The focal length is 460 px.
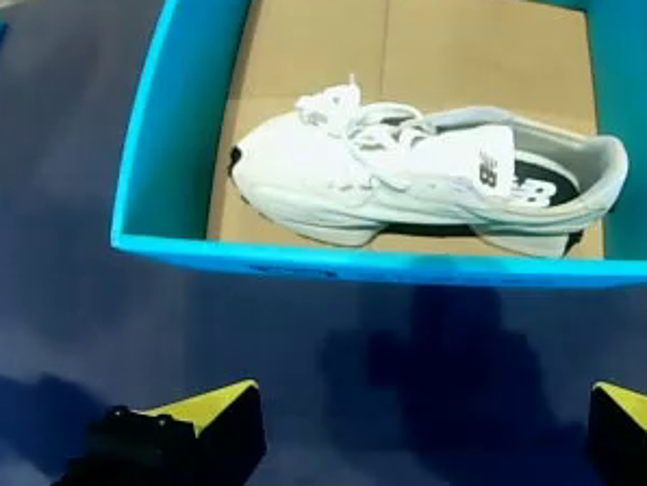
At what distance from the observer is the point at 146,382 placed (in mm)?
393

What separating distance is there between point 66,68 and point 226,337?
14.64 inches

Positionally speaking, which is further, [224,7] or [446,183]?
[224,7]

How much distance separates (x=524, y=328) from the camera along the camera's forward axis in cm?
35.5

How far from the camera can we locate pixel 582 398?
0.339 meters

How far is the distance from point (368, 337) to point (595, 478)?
25.2 cm

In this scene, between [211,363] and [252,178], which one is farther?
[211,363]

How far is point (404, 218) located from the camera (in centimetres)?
30.5

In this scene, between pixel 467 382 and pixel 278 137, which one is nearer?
pixel 278 137

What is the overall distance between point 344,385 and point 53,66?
1.621 feet

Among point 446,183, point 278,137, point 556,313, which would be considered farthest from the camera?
point 556,313

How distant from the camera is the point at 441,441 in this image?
1.153 feet

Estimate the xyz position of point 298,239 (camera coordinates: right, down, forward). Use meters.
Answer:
(-0.021, -0.003, 0.387)

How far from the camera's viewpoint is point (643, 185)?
286 mm

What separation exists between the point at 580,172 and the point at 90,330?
1.518 ft

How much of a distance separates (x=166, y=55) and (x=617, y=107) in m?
0.368

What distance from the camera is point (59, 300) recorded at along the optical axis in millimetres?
417

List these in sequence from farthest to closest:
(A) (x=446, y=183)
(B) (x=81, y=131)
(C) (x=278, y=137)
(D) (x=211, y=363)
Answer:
(B) (x=81, y=131), (D) (x=211, y=363), (C) (x=278, y=137), (A) (x=446, y=183)

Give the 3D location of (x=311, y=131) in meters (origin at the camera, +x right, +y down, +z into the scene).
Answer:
(-0.010, -0.078, 0.314)

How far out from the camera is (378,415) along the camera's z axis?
0.362m

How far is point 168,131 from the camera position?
1.018 feet

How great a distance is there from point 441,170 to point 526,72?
0.193m

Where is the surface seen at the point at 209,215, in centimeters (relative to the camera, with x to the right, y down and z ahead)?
(-10.3, -2.3, 40.0)
